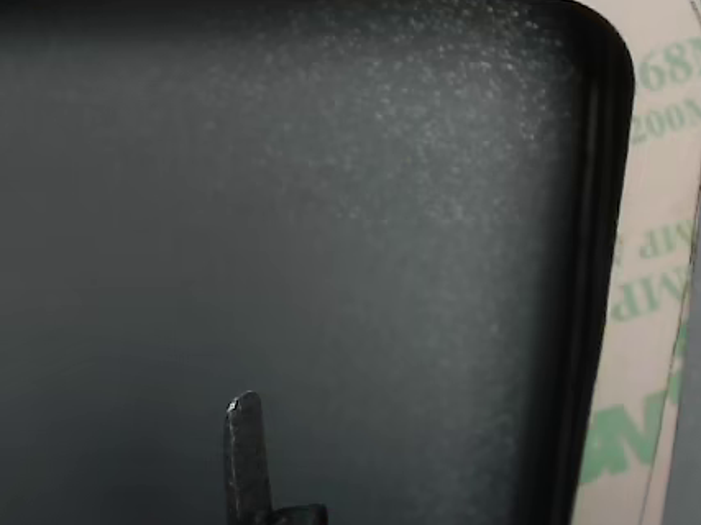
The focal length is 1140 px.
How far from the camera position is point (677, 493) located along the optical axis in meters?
0.204

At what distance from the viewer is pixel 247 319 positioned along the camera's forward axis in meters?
0.195

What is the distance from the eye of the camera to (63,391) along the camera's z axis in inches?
7.93

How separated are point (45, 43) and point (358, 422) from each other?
0.087 meters

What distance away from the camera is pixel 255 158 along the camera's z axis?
0.185 m

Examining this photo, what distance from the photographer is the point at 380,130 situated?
18.3cm

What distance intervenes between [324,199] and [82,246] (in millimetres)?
43

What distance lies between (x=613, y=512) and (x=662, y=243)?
4.3 cm

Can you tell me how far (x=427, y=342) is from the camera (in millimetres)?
195

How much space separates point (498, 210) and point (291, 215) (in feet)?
0.112

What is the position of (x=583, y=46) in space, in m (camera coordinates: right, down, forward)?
(0.036, -0.034, 0.170)

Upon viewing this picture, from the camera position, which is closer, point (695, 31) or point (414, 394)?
point (695, 31)

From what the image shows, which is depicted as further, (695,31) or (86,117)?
(86,117)

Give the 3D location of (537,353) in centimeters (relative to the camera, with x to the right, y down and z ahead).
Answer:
(3.2, 1.6, 19.4)

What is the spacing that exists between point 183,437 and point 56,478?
2.8 cm

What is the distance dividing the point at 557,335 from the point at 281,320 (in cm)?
4.7

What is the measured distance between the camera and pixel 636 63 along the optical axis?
0.471ft

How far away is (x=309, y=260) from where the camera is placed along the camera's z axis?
19.1cm

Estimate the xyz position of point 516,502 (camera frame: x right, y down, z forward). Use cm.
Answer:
(3.1, 4.5, 20.6)

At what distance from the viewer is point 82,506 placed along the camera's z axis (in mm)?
210

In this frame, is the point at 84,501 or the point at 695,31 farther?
the point at 84,501
